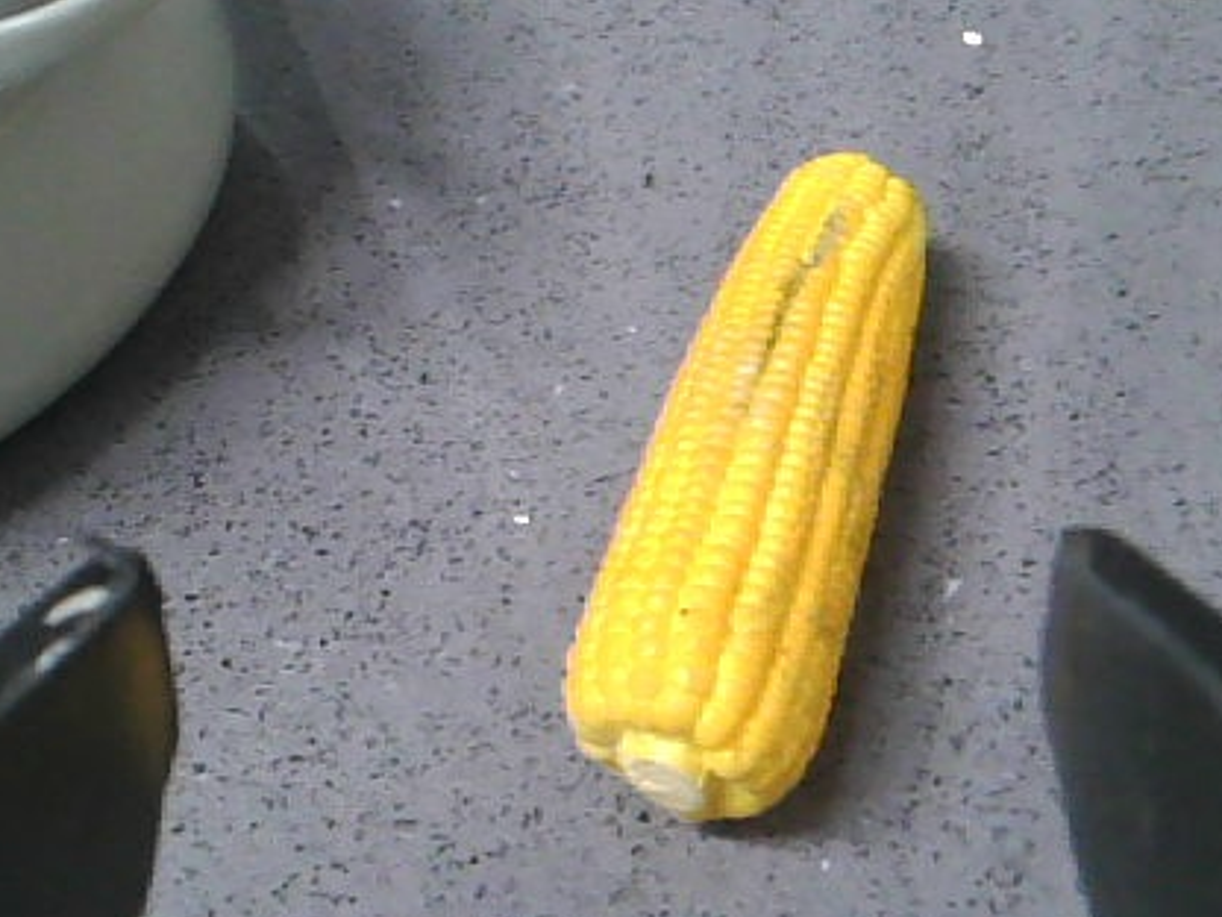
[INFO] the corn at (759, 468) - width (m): 0.05
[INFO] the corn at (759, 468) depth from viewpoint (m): 0.28
